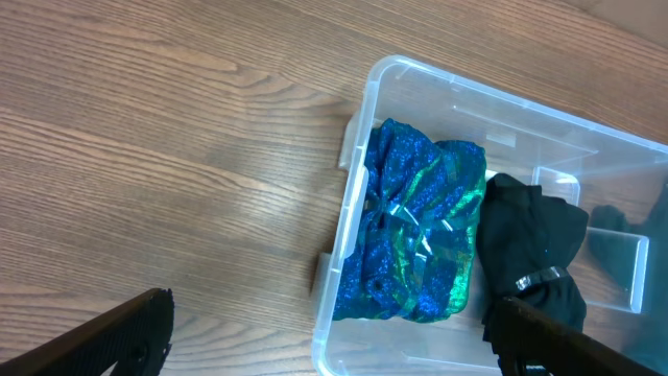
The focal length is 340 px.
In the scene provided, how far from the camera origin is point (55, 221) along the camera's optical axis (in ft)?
1.122

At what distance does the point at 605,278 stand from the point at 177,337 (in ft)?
1.941

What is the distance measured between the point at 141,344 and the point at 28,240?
0.365 meters

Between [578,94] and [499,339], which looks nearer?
[499,339]

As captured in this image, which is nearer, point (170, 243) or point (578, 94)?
point (170, 243)

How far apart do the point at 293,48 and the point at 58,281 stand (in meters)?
0.356

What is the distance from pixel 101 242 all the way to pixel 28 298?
0.269ft

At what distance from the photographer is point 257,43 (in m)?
0.399

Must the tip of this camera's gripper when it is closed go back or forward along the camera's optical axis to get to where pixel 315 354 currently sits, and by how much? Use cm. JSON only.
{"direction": "forward", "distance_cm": 16.9}

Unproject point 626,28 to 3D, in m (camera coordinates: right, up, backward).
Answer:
(0.461, 0.253, -0.531)

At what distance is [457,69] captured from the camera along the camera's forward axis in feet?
1.510

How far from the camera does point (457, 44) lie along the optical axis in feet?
1.517

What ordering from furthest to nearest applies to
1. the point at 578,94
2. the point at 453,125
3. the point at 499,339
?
1. the point at 578,94
2. the point at 453,125
3. the point at 499,339

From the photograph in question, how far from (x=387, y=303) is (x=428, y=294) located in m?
0.046

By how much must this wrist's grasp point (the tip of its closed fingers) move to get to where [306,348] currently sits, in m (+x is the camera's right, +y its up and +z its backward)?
(-0.033, -0.152, -0.298)

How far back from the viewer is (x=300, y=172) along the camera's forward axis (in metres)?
0.402

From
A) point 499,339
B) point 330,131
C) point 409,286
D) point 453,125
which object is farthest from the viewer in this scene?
point 330,131

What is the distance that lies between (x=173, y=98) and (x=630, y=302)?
0.567 m

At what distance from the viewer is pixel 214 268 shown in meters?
0.375

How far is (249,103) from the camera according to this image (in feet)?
1.290

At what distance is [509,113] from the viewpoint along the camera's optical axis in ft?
1.098

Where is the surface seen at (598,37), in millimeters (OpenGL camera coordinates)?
(409, 236, -521)

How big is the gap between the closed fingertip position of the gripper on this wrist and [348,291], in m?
0.250

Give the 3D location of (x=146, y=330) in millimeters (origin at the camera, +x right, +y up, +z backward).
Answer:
(-46, -35, -82)

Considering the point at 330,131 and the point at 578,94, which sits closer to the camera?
the point at 330,131

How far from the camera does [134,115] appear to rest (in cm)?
36.4

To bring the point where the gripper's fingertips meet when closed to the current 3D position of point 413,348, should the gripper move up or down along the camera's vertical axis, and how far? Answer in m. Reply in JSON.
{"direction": "down", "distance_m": 0.129}
